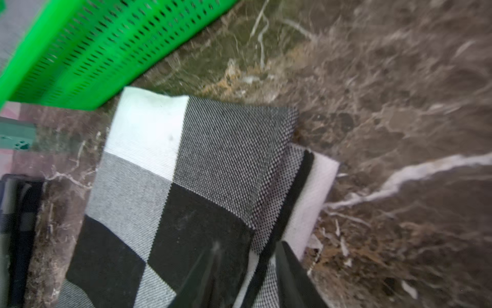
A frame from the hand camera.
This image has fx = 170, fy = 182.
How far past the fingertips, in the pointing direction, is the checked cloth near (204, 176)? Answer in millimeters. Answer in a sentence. The gripper's remaining advance to be level with the checked cloth near (204, 176) is 54 millimeters.
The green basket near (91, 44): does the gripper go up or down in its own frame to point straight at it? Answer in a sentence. For pointing at the green basket near (91, 44), the required vertical shift in the gripper's frame is up.
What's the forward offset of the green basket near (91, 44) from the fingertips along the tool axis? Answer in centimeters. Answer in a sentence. To be level with the green basket near (91, 44), the gripper must still advance 12.2 centimeters.
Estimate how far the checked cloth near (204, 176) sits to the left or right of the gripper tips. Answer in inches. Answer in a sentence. To be in line with the checked cloth near (204, 176), the fingertips should slide 1.3 inches left.
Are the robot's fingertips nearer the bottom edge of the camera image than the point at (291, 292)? No.
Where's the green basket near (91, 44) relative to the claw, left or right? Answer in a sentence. Relative to the gripper, the green basket near (91, 44) is on the left.
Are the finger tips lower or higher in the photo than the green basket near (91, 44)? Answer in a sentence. In the photo, the finger tips appear lower than the green basket near (91, 44).
